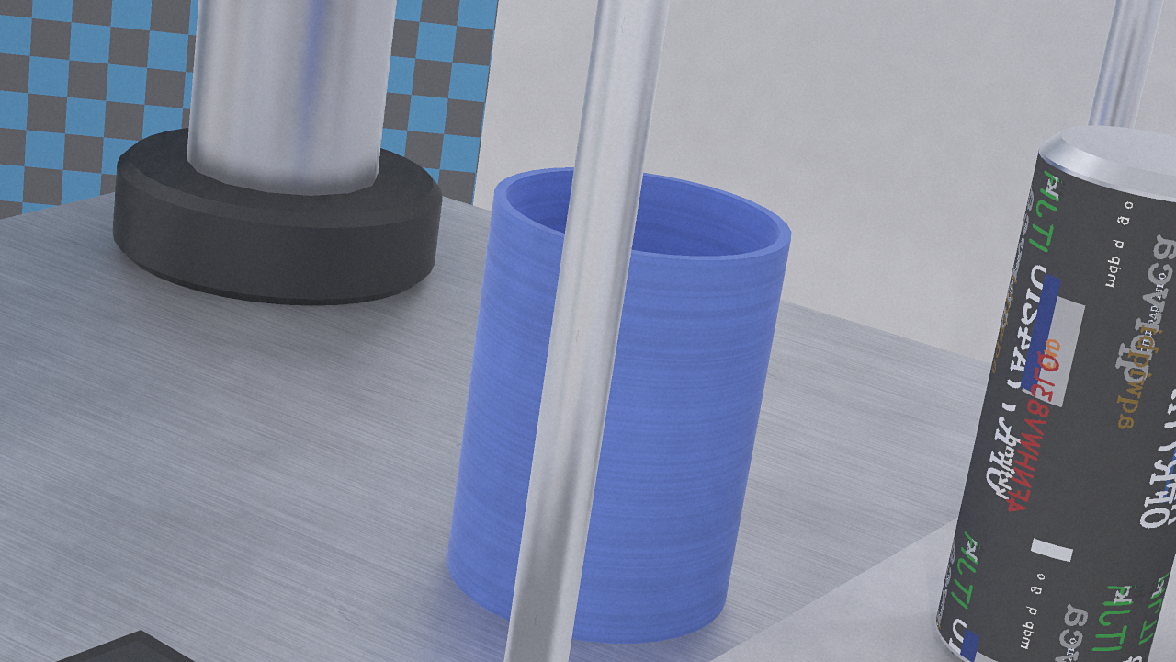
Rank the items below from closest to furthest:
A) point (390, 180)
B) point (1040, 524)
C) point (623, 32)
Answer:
point (623, 32), point (1040, 524), point (390, 180)

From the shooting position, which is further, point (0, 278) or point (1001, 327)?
point (0, 278)

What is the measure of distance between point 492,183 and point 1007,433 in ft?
2.114

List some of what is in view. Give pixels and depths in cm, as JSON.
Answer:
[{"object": "mug", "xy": [654, 405], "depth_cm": 51.1}]

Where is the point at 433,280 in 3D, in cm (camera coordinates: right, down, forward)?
(-6.0, -1.9, 78.9)

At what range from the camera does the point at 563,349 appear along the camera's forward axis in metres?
0.401

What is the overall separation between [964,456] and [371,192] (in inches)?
9.42

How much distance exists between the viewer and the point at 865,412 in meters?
0.720

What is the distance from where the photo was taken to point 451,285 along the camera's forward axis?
78.7 cm

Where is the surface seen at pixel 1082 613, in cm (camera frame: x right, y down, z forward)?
(11.8, 6.7, 49.0)

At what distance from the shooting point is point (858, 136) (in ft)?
3.263

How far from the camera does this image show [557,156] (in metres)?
1.083

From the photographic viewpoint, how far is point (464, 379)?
69.6 centimetres

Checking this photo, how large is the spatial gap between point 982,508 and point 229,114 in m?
0.354

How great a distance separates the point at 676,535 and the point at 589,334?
141mm

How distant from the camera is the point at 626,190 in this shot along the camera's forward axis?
0.390 m

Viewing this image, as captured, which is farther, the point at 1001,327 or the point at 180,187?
the point at 180,187

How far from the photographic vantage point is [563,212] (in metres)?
0.565
